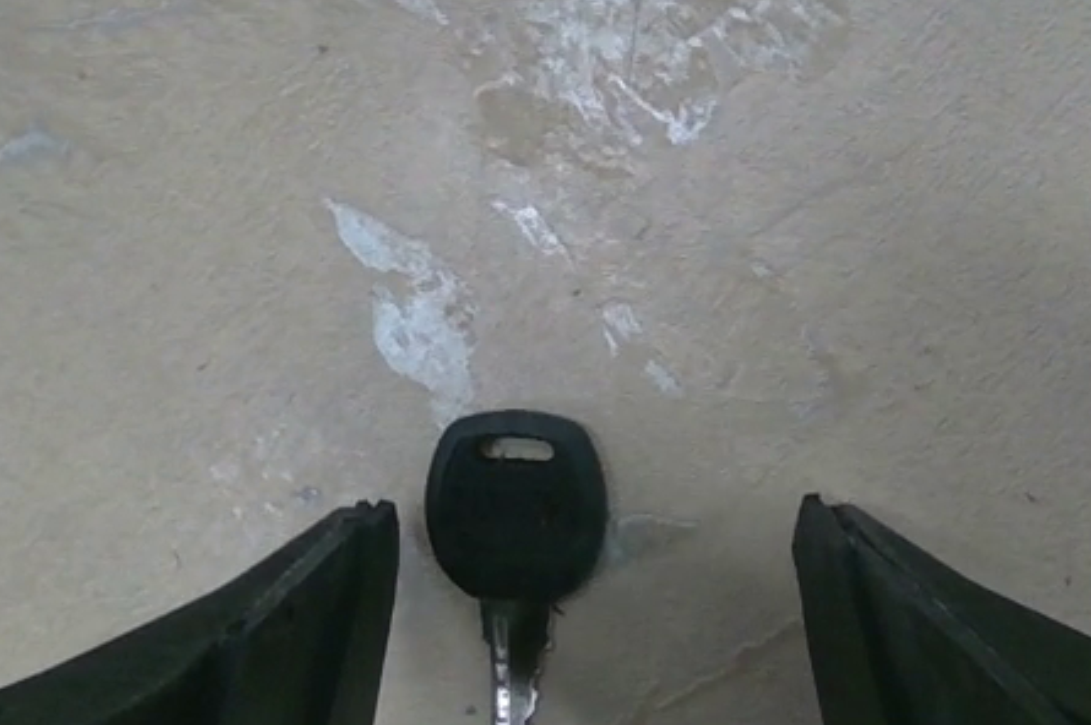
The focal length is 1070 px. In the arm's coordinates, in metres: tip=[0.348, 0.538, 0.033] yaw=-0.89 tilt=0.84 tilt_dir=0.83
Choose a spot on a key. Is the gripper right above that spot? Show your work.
Key: at (518, 486)
Where the gripper would land: (607, 497)
Offset right in the image ≈ -0.013 m
Offset up in the image ≈ 0.001 m
Image right, in the arm's axes = (cos(yaw), sin(yaw)) = (cos(-0.89), sin(-0.89)) = (0.629, -0.777)
Image up, in the arm's axes = (-sin(yaw), cos(yaw)) = (0.777, 0.629)
Move = offset right · image right + offset up · image up = -0.013 · (0.629, -0.777) + 0.001 · (0.777, 0.629) = (-0.007, 0.011) m
Goal = tip + move = (0.348, 0.538) + (-0.007, 0.011) = (0.341, 0.549) m
Length of the move = √((-0.007)² + 0.011²) = 0.013 m
Lined up (within 0.02 m)? 0.013 < 0.02, so yes
